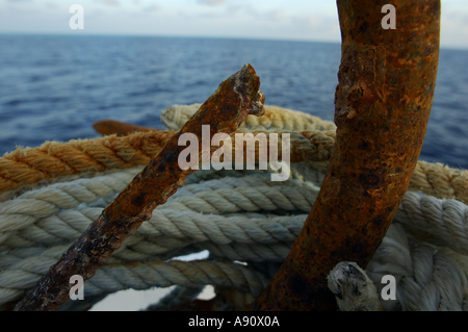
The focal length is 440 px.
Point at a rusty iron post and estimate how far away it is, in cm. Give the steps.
Location: (146, 192)
Opposite edges: (25, 310), (258, 77)
Size in pixels = sqrt((258 - 25)^2 + (310 - 77)^2) = 330 px
Real size: about 30.1 cm
Depth = focal length * real size / size in pixels = 440 * 30.1 / 330 = 40.1 cm
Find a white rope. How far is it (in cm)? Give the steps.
Location: (353, 288)
Opposite edges: (334, 267), (374, 310)
Size in pixels = sqrt((374 - 334)^2 + (310 - 267)^2) = 59 px
Real size: about 5.6 cm
Depth = focal length * real size / size in pixels = 440 * 5.6 / 59 = 41.8 cm
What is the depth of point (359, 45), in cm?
38.4
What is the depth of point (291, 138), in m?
0.624
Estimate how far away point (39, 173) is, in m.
0.619
